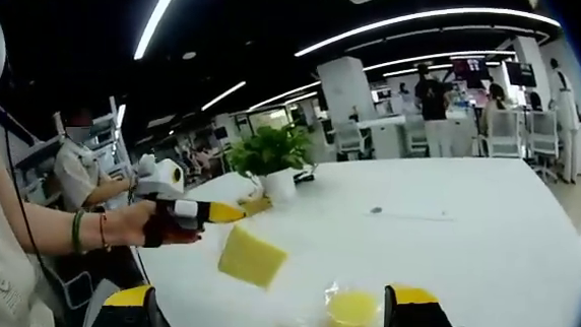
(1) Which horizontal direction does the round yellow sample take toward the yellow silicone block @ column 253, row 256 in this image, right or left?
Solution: Left.
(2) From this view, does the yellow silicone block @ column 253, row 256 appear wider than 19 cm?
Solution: No.
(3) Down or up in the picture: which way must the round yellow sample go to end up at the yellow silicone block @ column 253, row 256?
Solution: Up.
